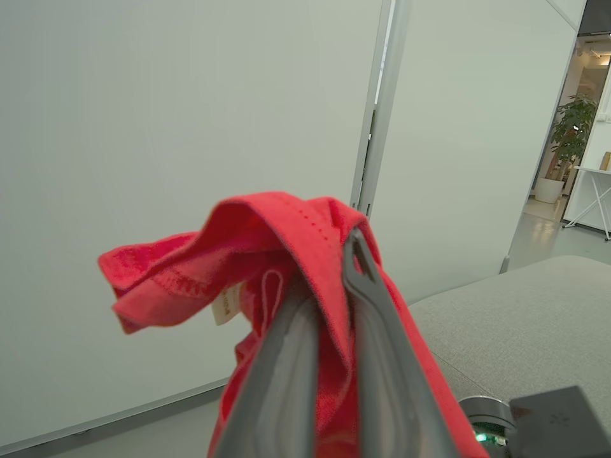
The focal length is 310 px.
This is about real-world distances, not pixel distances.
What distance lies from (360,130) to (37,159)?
1.967 ft

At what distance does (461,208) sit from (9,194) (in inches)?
45.32

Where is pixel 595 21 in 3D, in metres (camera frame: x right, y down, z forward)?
(3.585, -2.570, 3.348)

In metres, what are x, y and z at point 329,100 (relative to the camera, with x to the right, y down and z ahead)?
(0.053, -0.278, 0.656)

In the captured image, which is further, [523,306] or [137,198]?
[523,306]

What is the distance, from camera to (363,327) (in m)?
0.071

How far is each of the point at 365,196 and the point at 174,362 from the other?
586mm

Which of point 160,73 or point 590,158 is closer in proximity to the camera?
point 160,73

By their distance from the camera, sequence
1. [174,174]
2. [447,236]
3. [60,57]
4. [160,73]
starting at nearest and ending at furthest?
[60,57] < [160,73] < [174,174] < [447,236]

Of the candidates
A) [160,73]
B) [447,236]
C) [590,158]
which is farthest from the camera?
[590,158]

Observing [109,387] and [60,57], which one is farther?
[109,387]

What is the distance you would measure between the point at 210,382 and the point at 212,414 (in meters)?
0.070

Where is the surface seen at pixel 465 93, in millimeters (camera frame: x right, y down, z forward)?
(471, -400, 865)

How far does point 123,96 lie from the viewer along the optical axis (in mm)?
468

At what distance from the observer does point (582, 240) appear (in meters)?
3.099

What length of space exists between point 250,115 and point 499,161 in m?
0.973

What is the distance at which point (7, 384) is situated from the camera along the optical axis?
1.712 ft

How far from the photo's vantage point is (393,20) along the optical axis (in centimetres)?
66.5

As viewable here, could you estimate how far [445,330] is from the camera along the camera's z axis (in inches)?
22.38

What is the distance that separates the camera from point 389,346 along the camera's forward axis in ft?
0.214

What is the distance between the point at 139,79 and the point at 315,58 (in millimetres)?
322

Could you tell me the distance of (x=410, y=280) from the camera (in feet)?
3.457

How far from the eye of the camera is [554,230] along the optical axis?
10.903ft
